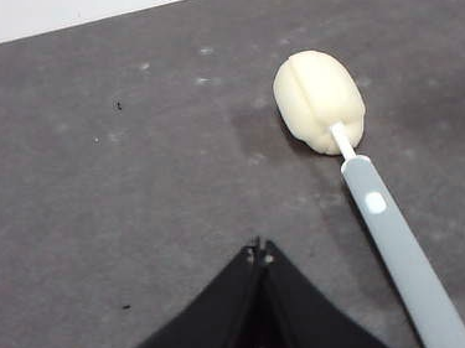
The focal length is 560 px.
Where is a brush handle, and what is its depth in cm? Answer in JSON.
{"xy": [447, 341], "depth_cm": 22.9}
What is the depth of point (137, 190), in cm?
38.2
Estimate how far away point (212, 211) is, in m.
0.348
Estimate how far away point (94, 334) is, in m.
0.279
